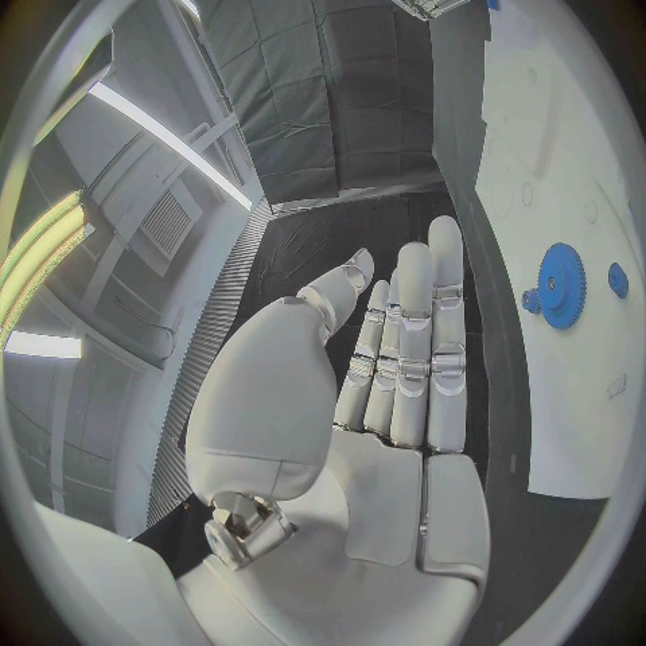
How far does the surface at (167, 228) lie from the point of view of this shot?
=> About 131.1cm
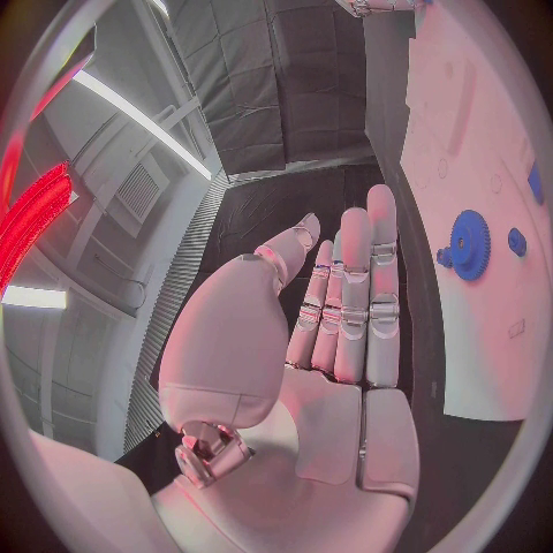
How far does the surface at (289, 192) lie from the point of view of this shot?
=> About 112.0cm
